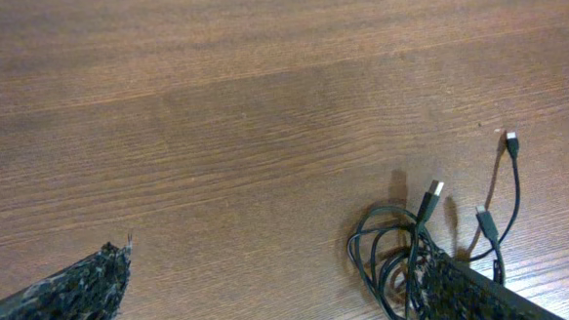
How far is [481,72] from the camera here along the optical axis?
34.6 centimetres

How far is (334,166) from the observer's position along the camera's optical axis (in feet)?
0.993

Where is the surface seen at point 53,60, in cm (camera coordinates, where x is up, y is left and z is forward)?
(8.8, 20.3, 27.2)

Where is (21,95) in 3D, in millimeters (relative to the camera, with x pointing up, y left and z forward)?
(55, 223, 264)

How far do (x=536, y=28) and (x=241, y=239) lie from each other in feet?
1.346

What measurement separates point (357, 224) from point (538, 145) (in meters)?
0.228

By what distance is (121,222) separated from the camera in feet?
0.866

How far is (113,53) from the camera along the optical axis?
28.2 cm

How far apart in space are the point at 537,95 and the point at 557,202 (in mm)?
120

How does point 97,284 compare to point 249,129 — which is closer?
point 97,284

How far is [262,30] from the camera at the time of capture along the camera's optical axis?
0.309 meters

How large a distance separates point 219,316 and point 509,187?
31.7cm

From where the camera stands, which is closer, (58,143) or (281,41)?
(58,143)

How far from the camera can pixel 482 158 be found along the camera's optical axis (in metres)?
0.332

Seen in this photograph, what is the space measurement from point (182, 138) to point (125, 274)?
0.199m

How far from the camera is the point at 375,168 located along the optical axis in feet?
1.015

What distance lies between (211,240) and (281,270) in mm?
67

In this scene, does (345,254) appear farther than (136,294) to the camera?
Yes

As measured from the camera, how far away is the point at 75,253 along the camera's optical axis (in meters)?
0.255

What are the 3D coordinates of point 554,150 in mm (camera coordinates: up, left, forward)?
(10, -298, 349)

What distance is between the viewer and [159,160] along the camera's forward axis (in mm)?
276
